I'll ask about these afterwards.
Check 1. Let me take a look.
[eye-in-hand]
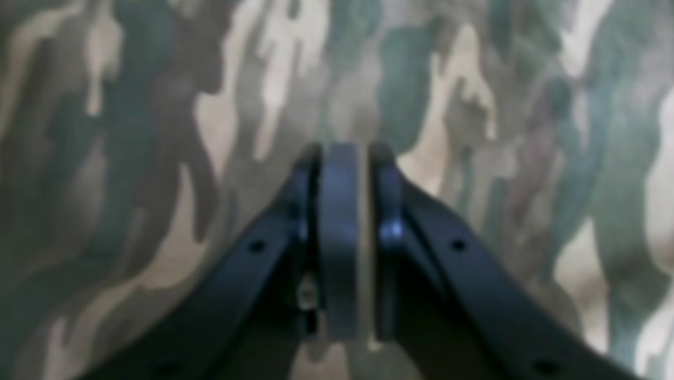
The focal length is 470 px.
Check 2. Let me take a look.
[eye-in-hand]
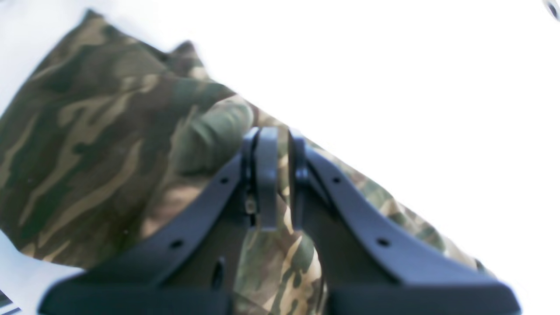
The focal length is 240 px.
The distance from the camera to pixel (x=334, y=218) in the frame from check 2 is 2.8 inches.
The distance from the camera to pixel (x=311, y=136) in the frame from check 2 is 10.2 inches.
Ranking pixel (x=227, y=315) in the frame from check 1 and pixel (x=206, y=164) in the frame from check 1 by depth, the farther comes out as pixel (x=206, y=164) in the frame from check 1.
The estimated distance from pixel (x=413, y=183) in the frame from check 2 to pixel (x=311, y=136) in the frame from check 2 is 5.0 inches.
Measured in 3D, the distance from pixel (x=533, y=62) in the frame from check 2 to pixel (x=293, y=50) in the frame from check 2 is 12.7 inches.
